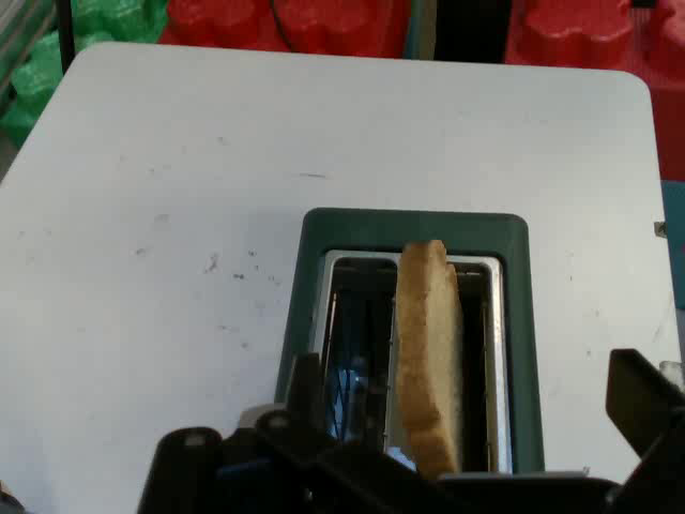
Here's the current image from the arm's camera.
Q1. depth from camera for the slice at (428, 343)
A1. 26.3 cm

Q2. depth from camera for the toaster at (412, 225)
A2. 35.7 cm

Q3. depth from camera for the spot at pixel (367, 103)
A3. 64.4 cm

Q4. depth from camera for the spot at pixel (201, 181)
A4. 59.9 cm

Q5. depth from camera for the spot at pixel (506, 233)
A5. 34.9 cm

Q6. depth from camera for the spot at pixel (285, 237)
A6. 55.5 cm

